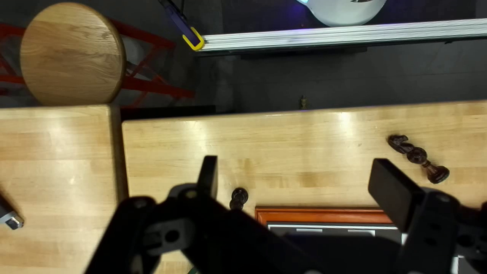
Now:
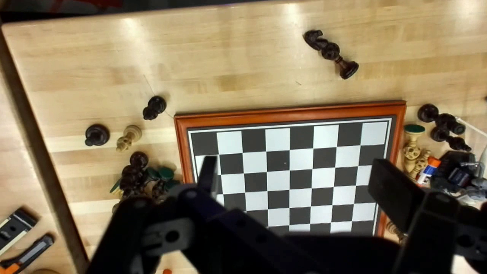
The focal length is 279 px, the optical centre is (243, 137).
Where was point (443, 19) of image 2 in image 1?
out of view
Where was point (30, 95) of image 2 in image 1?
[130, 179]
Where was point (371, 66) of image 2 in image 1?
[462, 171]
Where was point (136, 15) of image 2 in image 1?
[232, 117]
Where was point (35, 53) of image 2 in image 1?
[143, 145]
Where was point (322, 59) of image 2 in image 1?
[406, 162]
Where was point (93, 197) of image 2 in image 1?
out of view
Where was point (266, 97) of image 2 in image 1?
[348, 196]
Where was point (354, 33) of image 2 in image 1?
[440, 138]
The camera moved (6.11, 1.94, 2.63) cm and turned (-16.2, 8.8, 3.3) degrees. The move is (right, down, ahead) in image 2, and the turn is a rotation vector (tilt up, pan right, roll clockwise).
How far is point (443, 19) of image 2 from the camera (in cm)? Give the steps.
Match in image 1: out of view, so can't triangulate
Depth by eye ≈ 41.8 cm
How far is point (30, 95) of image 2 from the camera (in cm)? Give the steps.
Match in image 1: (130, 179)
Lens distortion: small
Without the rotation = (130, 179) rotated by (16.2, -8.8, -3.3) degrees = (78, 108)
Parallax in x = 78 − 30 = 48 px
Pixels from centre = 78 − 243 = -165 px
Depth = (focal length × move right − pixels from centre × move ahead) ÷ parallax = (279 × 6.11 − (-165) × 2.63) ÷ 48 = (1704.69 − (-433.95)) ÷ 48 = 2138.64 ÷ 48 = 44.6 cm
